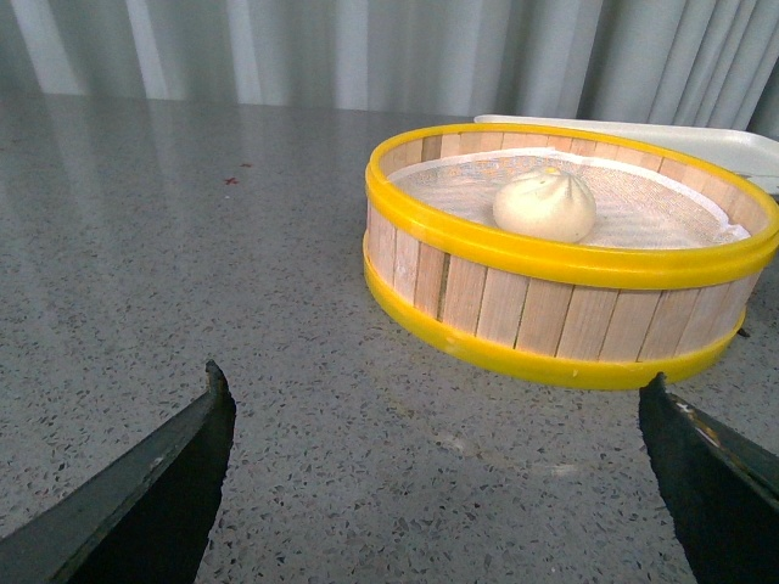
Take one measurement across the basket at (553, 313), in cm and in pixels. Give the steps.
Physical span ≈ 18.1 cm
Edges: (368, 224), (752, 288)
Span in pixels = √((752 − 368)² + (288 − 224)²) = 389 px
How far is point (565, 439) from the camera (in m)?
0.191
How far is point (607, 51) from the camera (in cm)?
69.6
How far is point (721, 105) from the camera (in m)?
0.703
